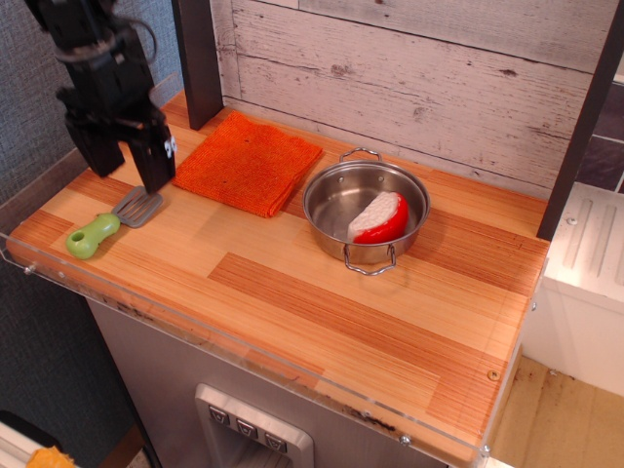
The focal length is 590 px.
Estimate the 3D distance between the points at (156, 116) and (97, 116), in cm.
4.5
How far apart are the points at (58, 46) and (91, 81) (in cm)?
2.8
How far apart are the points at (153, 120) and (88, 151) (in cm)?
8.5
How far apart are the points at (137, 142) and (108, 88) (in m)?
0.040
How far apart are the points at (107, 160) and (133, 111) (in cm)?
7.7
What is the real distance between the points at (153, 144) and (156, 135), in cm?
0.7
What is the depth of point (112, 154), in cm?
46.8
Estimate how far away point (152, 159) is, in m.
0.412
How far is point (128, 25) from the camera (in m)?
0.402
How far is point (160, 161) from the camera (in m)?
0.433
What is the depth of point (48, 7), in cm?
35.6
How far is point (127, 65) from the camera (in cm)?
40.3
